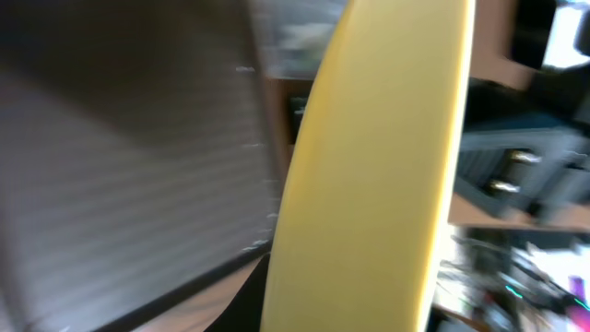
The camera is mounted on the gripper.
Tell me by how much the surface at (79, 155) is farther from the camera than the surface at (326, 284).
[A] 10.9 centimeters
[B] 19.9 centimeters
B
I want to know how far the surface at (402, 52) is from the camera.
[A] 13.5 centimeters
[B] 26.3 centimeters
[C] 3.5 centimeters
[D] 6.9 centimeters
D
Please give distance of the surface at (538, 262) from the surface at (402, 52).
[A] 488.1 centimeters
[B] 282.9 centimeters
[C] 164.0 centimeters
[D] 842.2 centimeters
B
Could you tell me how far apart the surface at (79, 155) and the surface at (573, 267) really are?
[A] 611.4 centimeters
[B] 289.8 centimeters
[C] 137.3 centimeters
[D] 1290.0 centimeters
B
